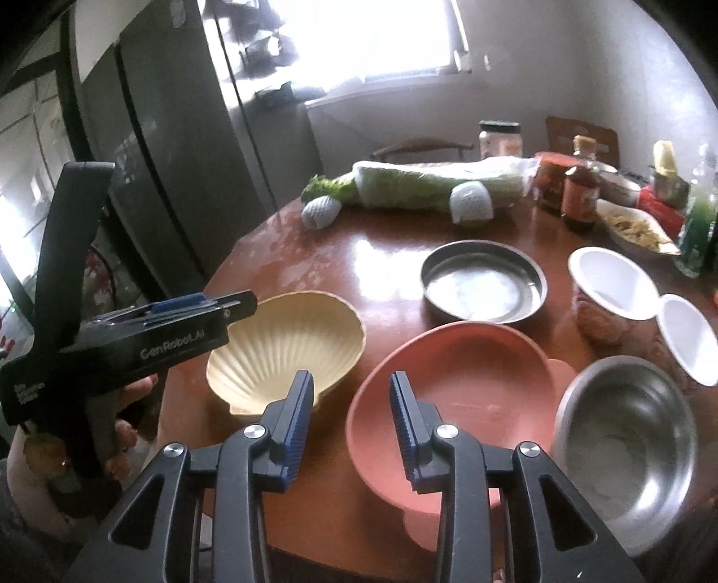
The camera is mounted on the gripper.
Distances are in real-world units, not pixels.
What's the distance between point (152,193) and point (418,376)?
Around 130.2 cm

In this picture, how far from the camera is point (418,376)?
Around 20.5 cm

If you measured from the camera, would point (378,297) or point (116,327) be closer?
Point (116,327)

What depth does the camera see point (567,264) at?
Around 27.5 cm

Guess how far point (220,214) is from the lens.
Around 93.0 cm

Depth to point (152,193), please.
Around 91.2 cm

